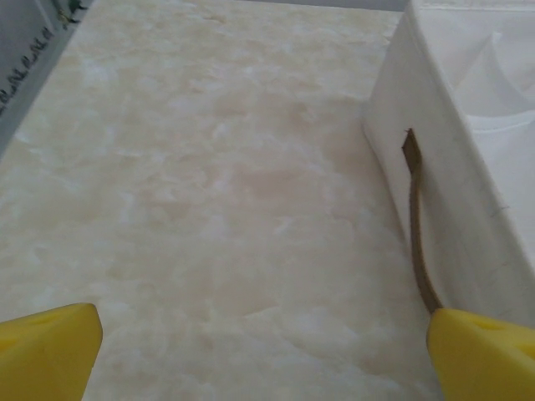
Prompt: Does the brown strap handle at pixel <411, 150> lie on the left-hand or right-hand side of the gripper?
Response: right

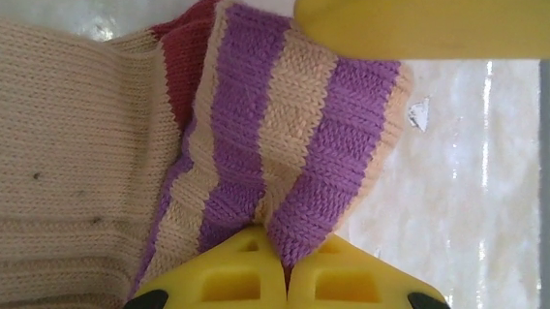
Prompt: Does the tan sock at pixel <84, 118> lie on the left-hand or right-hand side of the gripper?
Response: left

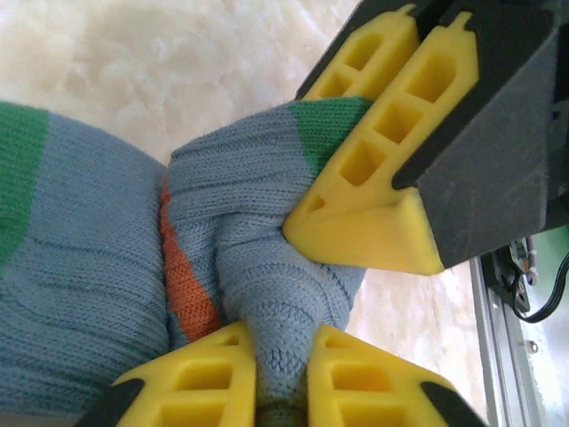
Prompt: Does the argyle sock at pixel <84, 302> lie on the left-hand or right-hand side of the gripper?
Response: left

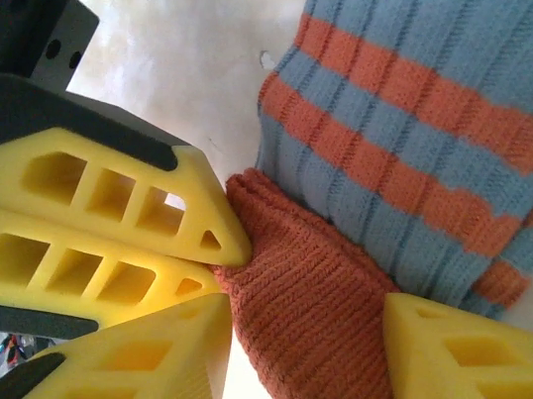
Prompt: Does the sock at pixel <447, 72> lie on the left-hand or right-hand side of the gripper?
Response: right

